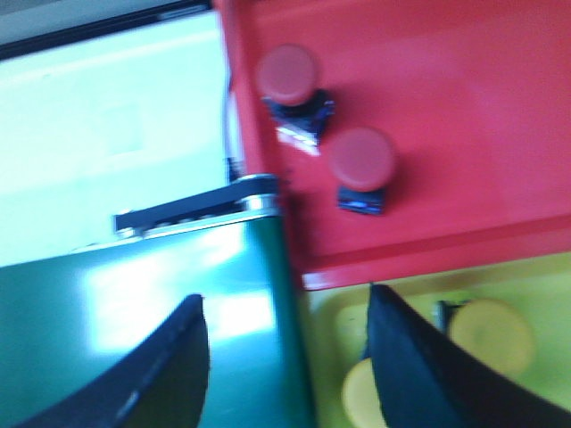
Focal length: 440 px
Moving the red tray at (x=465, y=80) away from the photo's centre by pulling: which side is the puller on, right or left?
a: left b: right
b: right
Would you be wrong to say the red tray at (x=465, y=80) is in neither the centre nor the right of the picture?
a: yes b: no
a: yes
